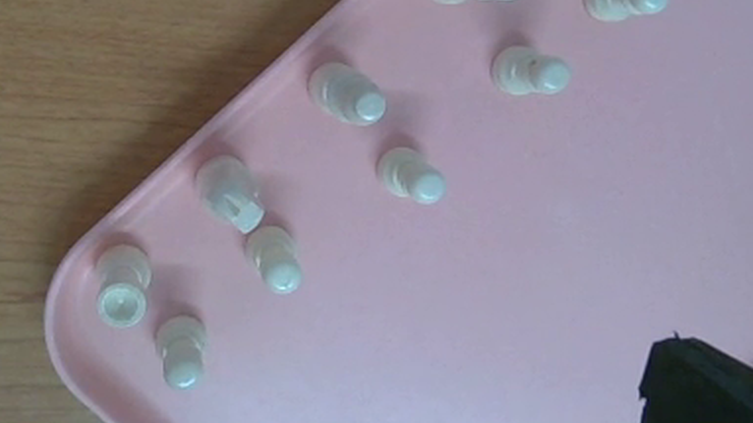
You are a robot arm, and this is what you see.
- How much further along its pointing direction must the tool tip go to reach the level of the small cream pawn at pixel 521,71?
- Approximately 0.154m
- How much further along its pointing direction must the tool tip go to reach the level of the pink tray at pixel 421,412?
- Approximately 0.125m
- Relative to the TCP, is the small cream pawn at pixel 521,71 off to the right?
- Yes
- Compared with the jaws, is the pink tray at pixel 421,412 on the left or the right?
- Right
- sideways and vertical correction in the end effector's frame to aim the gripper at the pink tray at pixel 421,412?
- 0.047m right, 0.134m down
